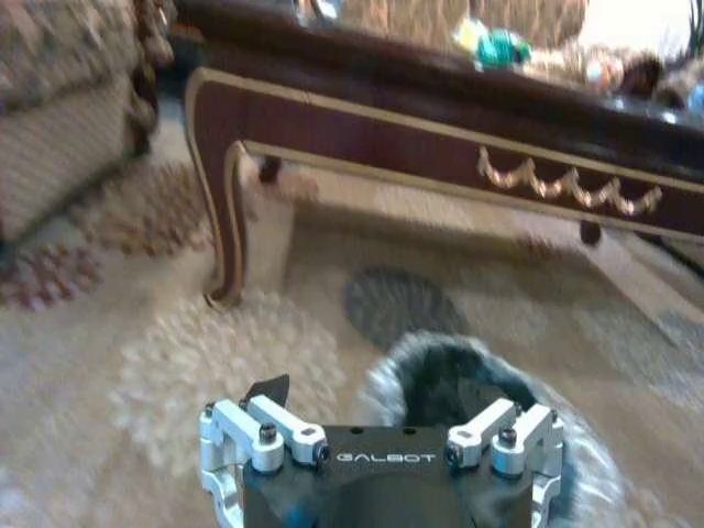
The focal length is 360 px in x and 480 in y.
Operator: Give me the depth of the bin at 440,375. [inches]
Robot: 19.9 inches.
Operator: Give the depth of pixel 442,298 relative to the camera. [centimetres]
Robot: 112.2 centimetres.
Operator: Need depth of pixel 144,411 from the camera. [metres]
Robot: 0.649 metres.
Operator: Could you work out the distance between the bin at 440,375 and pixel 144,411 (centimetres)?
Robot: 53.2 centimetres.
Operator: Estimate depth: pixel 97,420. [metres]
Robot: 0.619 metres.
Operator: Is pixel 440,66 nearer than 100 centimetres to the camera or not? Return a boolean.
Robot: True
